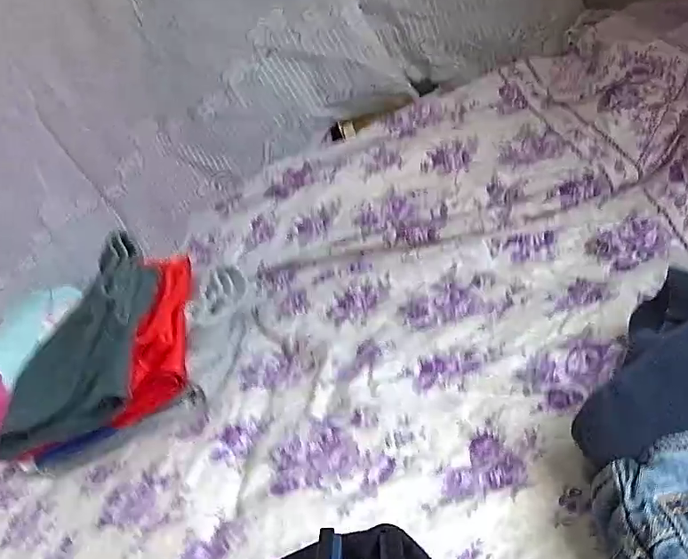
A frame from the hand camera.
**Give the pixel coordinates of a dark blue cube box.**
Not in frame

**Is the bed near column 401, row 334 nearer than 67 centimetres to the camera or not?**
Yes

